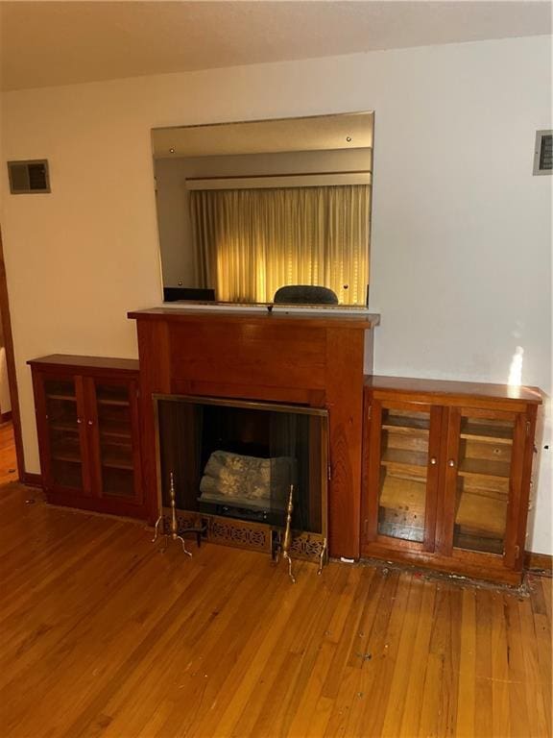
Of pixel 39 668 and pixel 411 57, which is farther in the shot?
pixel 411 57

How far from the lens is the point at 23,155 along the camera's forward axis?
3.13 meters

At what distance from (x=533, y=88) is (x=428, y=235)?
710mm

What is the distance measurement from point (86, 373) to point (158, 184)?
110 cm

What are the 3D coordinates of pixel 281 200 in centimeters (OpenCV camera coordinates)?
(3, -83, 264)

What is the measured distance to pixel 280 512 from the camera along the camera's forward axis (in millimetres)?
2676

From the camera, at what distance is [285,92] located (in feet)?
8.43

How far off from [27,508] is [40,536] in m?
0.40

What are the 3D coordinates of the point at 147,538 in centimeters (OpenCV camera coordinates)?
(-70, 91, 289)

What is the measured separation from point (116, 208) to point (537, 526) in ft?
8.97

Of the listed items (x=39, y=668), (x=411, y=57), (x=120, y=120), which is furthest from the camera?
(x=120, y=120)

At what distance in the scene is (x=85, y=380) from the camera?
300cm

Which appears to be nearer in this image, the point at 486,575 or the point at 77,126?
the point at 486,575

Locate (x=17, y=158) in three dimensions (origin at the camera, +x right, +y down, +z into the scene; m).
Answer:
(-1.51, -1.23, 3.14)

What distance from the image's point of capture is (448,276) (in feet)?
8.21

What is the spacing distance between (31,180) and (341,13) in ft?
6.66

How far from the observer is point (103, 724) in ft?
5.79

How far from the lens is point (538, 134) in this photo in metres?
2.28

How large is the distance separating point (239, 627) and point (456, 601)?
958mm

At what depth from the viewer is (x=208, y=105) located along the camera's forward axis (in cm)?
271

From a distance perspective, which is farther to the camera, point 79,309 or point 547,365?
point 79,309

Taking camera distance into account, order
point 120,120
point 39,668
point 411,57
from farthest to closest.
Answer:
point 120,120 > point 411,57 > point 39,668

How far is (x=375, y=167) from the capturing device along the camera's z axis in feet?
8.24
